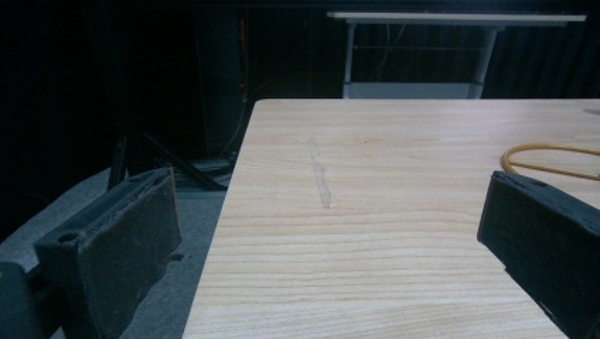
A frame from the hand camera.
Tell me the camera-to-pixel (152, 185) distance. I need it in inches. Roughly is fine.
3

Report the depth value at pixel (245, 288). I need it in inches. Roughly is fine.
7

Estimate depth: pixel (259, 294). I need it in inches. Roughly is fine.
7

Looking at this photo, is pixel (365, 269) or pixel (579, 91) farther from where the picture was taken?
pixel (579, 91)

